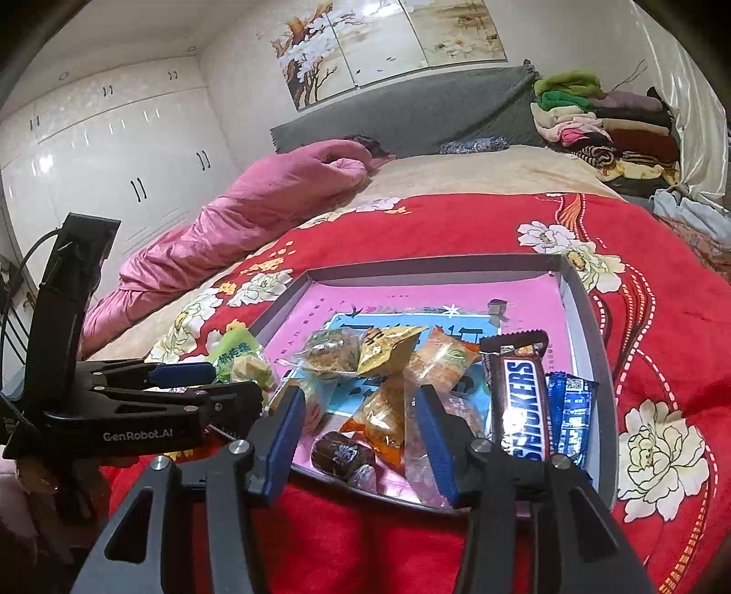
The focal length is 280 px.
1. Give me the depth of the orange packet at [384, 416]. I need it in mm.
152 mm
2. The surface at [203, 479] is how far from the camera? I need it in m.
0.063 m
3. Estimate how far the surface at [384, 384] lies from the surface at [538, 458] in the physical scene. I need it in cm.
10.2 cm
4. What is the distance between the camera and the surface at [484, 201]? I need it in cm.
47.6 cm
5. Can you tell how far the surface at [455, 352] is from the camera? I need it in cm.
17.3 cm
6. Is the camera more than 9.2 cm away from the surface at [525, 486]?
no
